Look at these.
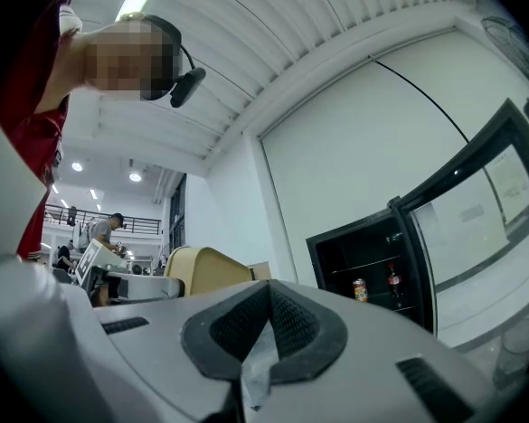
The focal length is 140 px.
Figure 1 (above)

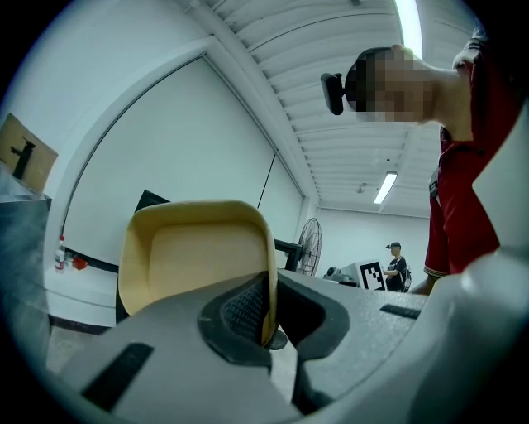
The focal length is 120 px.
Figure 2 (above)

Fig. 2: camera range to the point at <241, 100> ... 1336 mm.
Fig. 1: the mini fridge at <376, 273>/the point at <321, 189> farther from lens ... The point at <321, 189>.
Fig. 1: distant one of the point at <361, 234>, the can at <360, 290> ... The can at <360, 290>.
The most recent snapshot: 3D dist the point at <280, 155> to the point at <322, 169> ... 1224 mm.
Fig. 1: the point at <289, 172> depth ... 1444 mm.
